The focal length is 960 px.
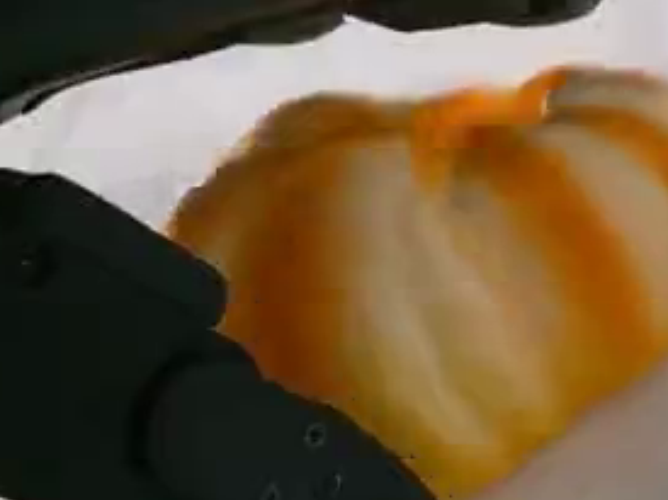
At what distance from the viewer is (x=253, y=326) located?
0.480 feet

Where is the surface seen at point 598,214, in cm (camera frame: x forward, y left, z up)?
(14.6, -4.1, 0.6)

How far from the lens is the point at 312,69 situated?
0.884 ft

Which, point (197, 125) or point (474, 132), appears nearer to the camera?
point (474, 132)

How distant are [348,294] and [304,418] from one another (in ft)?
0.128

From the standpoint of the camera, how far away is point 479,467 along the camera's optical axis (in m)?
0.148

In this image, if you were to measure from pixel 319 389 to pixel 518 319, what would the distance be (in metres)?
0.032

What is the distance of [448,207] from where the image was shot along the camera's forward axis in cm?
14.7

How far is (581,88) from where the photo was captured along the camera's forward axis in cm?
17.1

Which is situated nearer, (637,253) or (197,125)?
(637,253)

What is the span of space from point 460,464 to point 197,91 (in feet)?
0.562

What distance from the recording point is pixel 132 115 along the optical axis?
0.292 meters

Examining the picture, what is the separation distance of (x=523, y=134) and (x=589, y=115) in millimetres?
15

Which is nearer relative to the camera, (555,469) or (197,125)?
(555,469)

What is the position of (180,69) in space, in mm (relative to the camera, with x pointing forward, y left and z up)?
(300, 47, 56)

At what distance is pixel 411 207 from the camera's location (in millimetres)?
146

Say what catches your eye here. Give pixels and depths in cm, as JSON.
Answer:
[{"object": "bread", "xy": [457, 263], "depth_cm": 14.4}]

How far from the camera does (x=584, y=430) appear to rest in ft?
0.522
